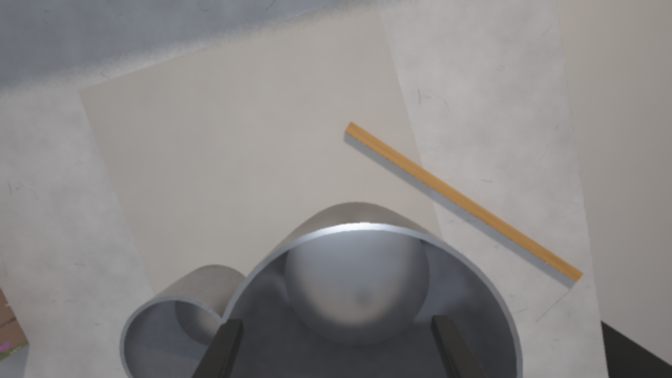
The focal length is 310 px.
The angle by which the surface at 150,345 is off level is 89°.
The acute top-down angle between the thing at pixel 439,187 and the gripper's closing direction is 34°.
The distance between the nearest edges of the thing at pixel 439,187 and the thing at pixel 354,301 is 3.4 cm.
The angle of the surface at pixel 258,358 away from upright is 3°.
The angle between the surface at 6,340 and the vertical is 0°.
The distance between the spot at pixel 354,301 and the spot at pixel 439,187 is 12.2 cm.
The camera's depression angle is 84°.
